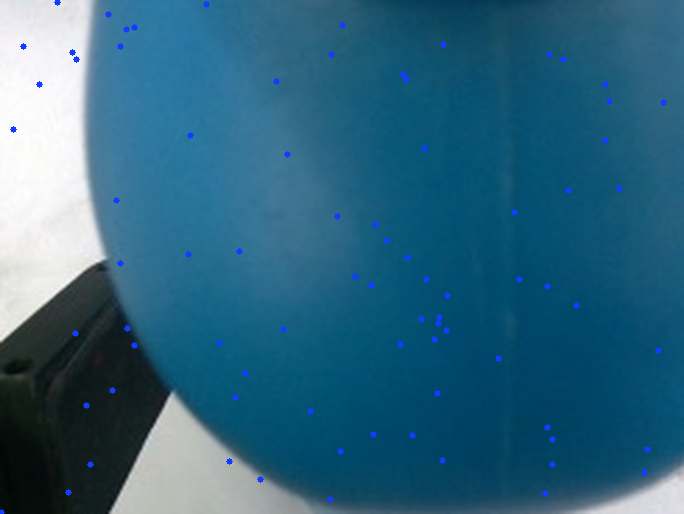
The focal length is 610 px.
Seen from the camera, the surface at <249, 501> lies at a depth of 18.3cm.
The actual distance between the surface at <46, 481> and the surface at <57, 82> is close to 23.5cm.
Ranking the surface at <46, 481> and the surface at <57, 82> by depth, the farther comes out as the surface at <57, 82>.
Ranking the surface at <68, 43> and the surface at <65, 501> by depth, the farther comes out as the surface at <68, 43>.
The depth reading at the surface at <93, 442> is 7.3cm.
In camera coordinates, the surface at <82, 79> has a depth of 25.9cm.
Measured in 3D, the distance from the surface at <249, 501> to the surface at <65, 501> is 12.5cm.
